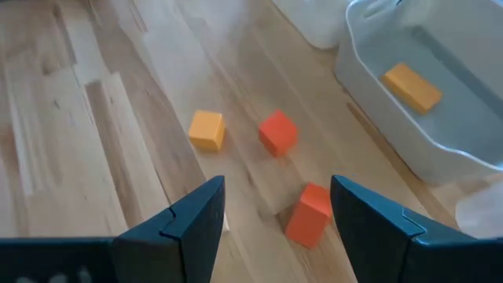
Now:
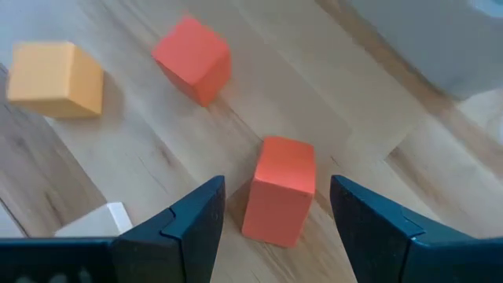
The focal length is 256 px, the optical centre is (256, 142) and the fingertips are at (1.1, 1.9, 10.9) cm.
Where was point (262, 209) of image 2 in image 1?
[300, 219]
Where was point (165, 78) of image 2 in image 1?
[258, 139]
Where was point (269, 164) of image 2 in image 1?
[308, 195]
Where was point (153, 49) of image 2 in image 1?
[258, 123]
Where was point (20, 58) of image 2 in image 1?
[197, 116]
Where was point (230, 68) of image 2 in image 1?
[296, 141]
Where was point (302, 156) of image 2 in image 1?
[326, 196]
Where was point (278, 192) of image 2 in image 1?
[311, 211]
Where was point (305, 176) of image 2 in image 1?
[326, 206]
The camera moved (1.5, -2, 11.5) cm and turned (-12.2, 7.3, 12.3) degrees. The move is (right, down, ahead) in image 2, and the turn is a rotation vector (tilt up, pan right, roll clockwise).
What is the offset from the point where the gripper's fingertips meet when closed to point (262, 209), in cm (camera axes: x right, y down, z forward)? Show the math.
In image 1: (300, 219)
Lens distortion: small
Without the rotation = (300, 219) rotated by (12.2, -7.3, -12.3) degrees = (275, 155)
Shift in y = 155 - 209 = -54 px
Pixels from centre = 155 - 142 = 13 px
Depth = (focal length × move down - pixels from centre × move ahead) / shift = (256 × (-2) - 13 × 11.5) / (-54) = (-512 - 149.5) / (-54) = -661.5 / (-54) = 12.2 cm
Right of the camera = (x - centre x) × depth / focal length = (262 - 256) × 12.2 / 256 = 0.3 cm
Down from the camera = (y - centre y) × depth / focal length = (209 - 142) × 12.2 / 256 = 3.2 cm
From the fingertips = (right, down, depth) - fingertips = (0.3, 3.2, 12.2) - (1.1, 1.9, 10.9) = (-0.8, 1.3, 1.3) cm
Would the fingertips close on that exact spot? maybe
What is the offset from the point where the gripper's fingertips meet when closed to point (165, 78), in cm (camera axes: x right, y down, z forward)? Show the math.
In image 1: (258, 139)
Lens distortion: small
Without the rotation = (258, 139) rotated by (12.2, -7.3, -12.3) degrees = (218, 87)
Shift in x = 218 - 165 = 53 px
Pixels from centre = 218 - 256 = -38 px
Depth = (focal length × move right - pixels from centre × move ahead) / shift = (256 × 1.5 - (-38) × 11.5) / 53 = (384 - (-437)) / 53 = 821 / 53 = 15.5 cm
Right of the camera = (x - centre x) × depth / focal length = (165 - 256) × 15.5 / 256 = -5.5 cm
Down from the camera = (y - centre y) × depth / focal length = (78 - 142) × 15.5 / 256 = -3.9 cm
From the fingertips = (right, down, depth) - fingertips = (-5.5, -3.9, 15.5) - (1.1, 1.9, 10.9) = (-6.6, -5.8, 4.6) cm
Would the fingertips close on that exact spot? no
